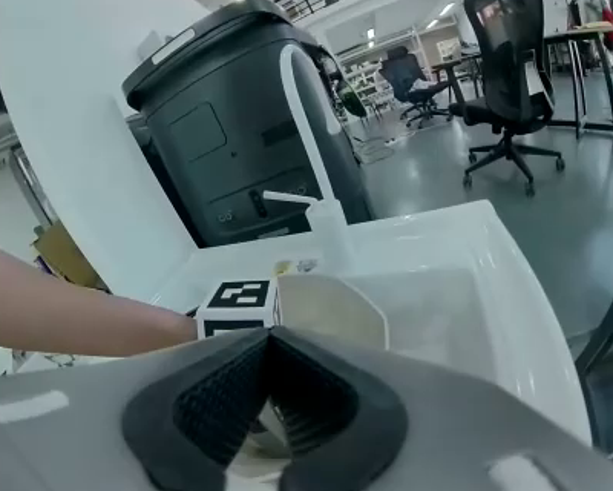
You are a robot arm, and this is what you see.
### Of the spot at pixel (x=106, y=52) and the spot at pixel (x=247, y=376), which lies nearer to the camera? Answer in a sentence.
I'd say the spot at pixel (x=247, y=376).

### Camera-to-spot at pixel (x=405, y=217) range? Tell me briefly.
About 395 mm.

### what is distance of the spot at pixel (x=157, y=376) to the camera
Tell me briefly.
61 mm from the camera.

